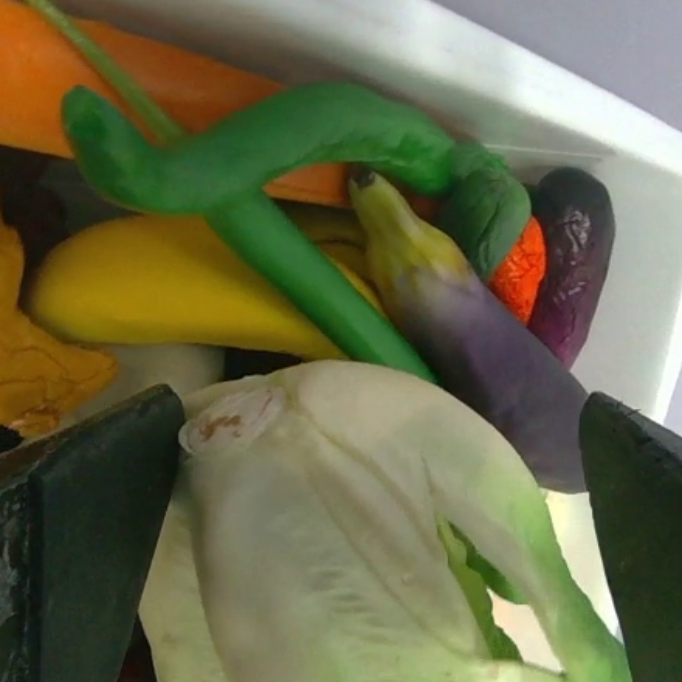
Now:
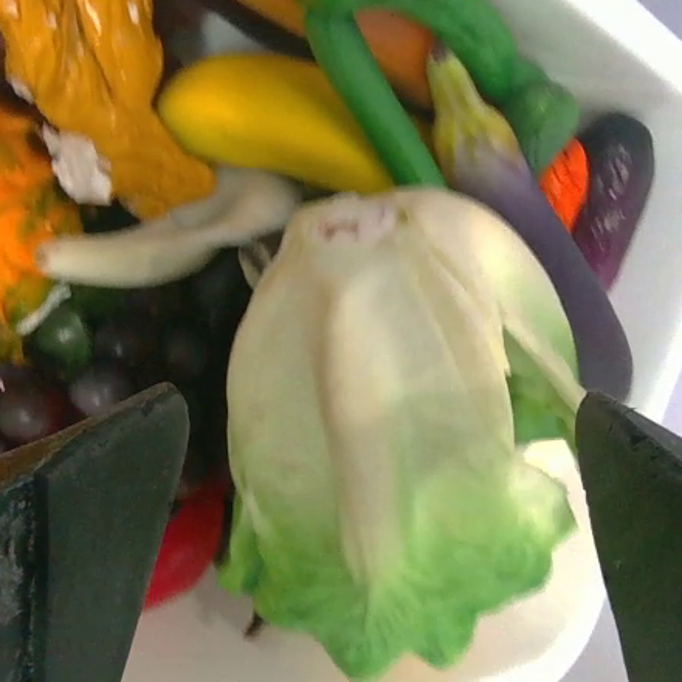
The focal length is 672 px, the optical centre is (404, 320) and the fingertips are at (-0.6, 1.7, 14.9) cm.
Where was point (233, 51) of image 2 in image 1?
[109, 213]
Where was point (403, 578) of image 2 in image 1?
out of view
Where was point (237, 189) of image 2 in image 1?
[142, 370]
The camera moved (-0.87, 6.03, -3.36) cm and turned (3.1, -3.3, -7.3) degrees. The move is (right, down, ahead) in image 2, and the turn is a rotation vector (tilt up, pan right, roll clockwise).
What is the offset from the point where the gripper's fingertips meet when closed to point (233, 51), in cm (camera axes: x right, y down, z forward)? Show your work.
Same point in image 1: (109, 213)
Lens distortion: small
Without the rotation = (109, 213) rotated by (-3.1, 3.3, 7.3) degrees = (169, 219)
Parallax in y = 219 − 51 = 168 px
Pixels from centre = 219 − 320 = -101 px
Depth = (focal length × move down − pixels from centre × move ahead) / parallax = (672 × 6.03 − (-101) × (-3.36)) / 168 = (4052.16 − 339.36) / 168 = 3712.8 / 168 = 22.1 cm
Right of the camera = (x − centre x) × depth / focal length = (233 − 404) × 22.1 / 672 = -5.6 cm
Down from the camera = (y − centre y) × depth / focal length = (51 − 320) × 22.1 / 672 = -8.8 cm
From the fingertips = (right, down, depth) − fingertips = (-5.6, -8.8, 22.1) − (-0.6, 1.7, 14.9) = (-5.0, -10.5, 7.2) cm
Would the fingertips close on that exact spot? no
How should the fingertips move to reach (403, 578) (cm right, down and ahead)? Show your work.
Same point in image 1: out of view, so can't triangulate
Depth ≈ 18.4 cm
Right of the camera = (x − centre x) × depth / focal length = (403 − 404) × 18.4 / 672 = 0.0 cm
Down from the camera = (y − centre y) × depth / focal length = (578 − 320) × 18.4 / 672 = 7.1 cm
From the fingertips = (right, down, depth) − fingertips = (0.0, 7.1, 18.4) − (-0.6, 1.7, 14.9) = (0.6, 5.4, 3.5) cm
Would the fingertips close on that exact spot? no
